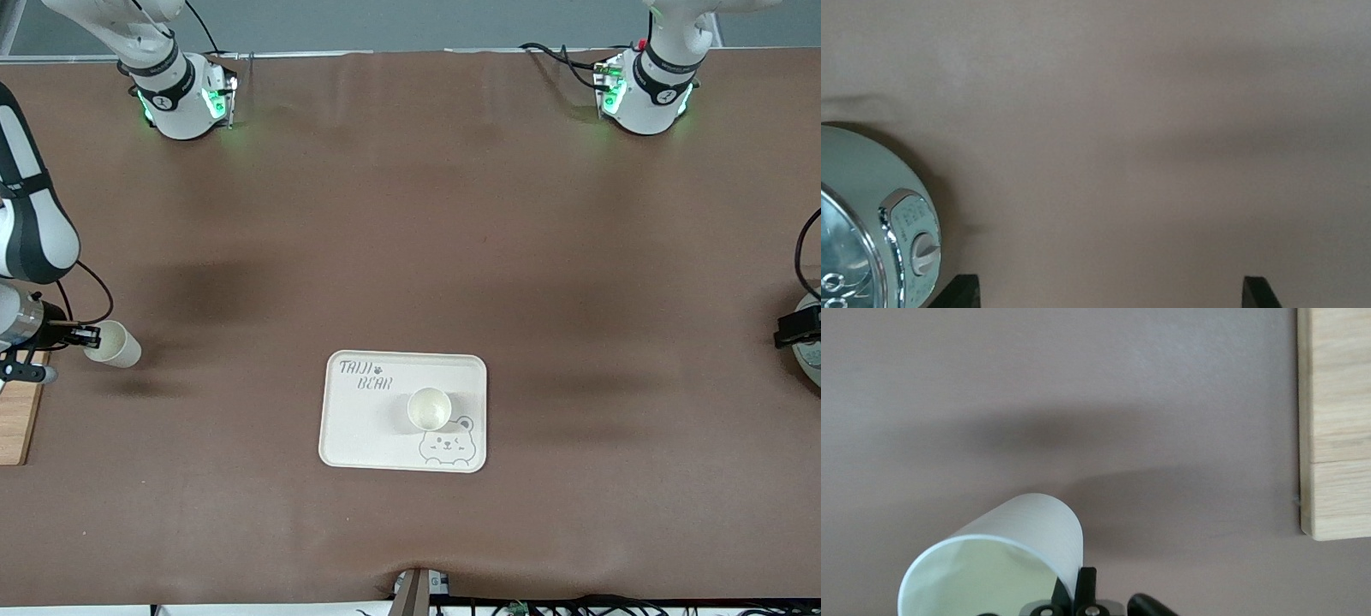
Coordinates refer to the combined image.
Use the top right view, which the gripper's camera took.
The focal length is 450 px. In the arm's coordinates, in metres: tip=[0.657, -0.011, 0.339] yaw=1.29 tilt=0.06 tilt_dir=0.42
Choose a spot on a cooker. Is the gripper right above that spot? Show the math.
Cooker: at (836, 242)
Going straight down, the gripper lands at: (1118, 147)
Error right in the picture ≈ -0.284 m
Error up in the picture ≈ -0.079 m
Picture right, in the arm's axes = (cos(yaw), sin(yaw)) = (cos(1.29), sin(1.29)) = (0.277, 0.961)
Picture up, in the arm's axes = (-sin(yaw), cos(yaw)) = (-0.961, 0.277)
Move = error right × picture right + error up × picture up = -0.284 × (0.277, 0.961) + (-0.079) × (-0.961, 0.277) = (-0.003, -0.295) m
Goal = tip + move = (0.657, -0.011) + (-0.003, -0.295) = (0.654, -0.306) m
Length of the move = √((-0.003)² + (-0.295)²) = 0.295 m
Lined up (within 0.02 m)? 0.295 ≥ 0.02, so no
